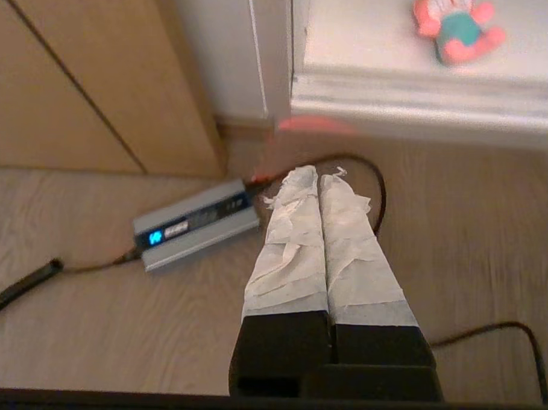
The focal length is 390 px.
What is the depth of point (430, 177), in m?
0.756
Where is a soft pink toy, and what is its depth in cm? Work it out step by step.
Position in the image: (448, 16)
Edge pixels: (428, 36), (492, 7)
Span in the image = sqrt((492 - 428)^2 + (36 - 7)^2) = 70 px
True span ≈ 12.6 cm
Depth = focal length * true span / span in the image = 390 * 12.6 / 70 = 70.2 cm
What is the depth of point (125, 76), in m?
0.501
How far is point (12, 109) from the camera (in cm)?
59.3
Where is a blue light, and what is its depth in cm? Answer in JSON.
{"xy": [154, 237], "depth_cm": 68.0}
